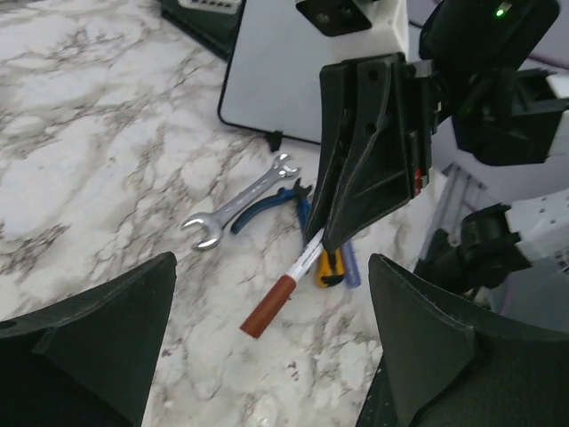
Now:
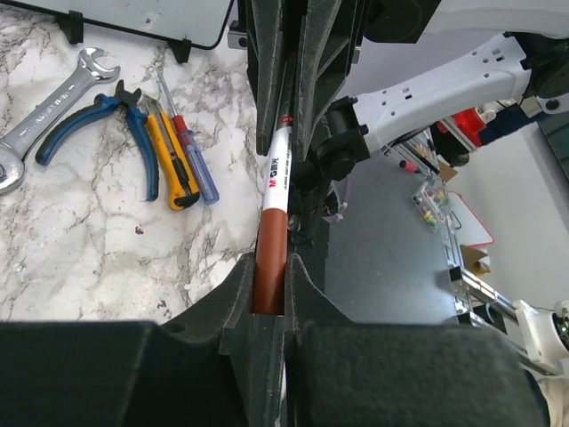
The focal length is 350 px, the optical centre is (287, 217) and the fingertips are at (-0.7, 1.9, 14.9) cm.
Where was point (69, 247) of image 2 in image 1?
[236, 298]
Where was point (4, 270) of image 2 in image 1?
[193, 303]
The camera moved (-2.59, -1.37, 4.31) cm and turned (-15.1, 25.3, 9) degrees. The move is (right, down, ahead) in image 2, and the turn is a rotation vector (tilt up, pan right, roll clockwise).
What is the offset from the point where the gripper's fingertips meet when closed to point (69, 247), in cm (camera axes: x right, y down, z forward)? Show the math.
In image 1: (236, 298)
Lens distortion: small
With the camera's turn undone = (236, 298) rotated by (15.1, -25.3, -9) degrees = (68, 230)
Shift in y = 230 − 247 = -17 px
Pixels from centre = 230 − 217 = 13 px
Depth = (focal length × move down − pixels from centre × move ahead) / shift = (350 × (-1.37) − 13 × 4.31) / (-17) = (-479.5 − 56.03) / (-17) = -535.53 / (-17) = 31.5 cm
Right of the camera ≈ -19.9 cm
Down from the camera ≈ 2.7 cm
From the fingertips = (right, down, depth) − fingertips = (-19.9, 2.7, 31.5) − (-0.7, 1.9, 14.9) = (-19.2, 0.8, 16.6) cm
Between the fingers? no
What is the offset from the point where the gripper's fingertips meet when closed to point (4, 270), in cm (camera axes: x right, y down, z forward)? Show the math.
In image 1: (193, 303)
Lens distortion: small
With the camera's turn undone = (193, 303) rotated by (15.1, -25.3, -9) degrees = (11, 248)
Shift in y = 248 − 270 = -22 px
Pixels from centre = 248 − 217 = 31 px
Depth = (focal length × move down − pixels from centre × move ahead) / shift = (350 × (-1.37) − 31 × 4.31) / (-22) = (-479.5 − 133.61) / (-22) = -613.11 / (-22) = 27.9 cm
Right of the camera ≈ -22.9 cm
Down from the camera ≈ 4.3 cm
From the fingertips = (right, down, depth) − fingertips = (-22.9, 4.3, 27.9) − (-0.7, 1.9, 14.9) = (-22.2, 2.4, 13.0) cm
Between the fingers? no
